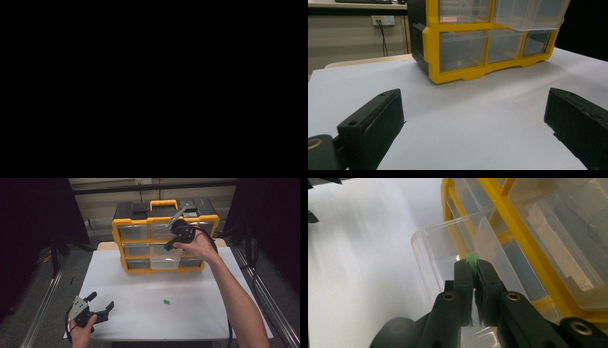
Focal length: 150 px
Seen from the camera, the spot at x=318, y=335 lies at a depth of 28cm.
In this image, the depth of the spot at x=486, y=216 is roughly 16cm.
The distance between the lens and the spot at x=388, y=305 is 31cm.
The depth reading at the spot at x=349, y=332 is 28cm.
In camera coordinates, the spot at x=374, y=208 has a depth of 39cm.
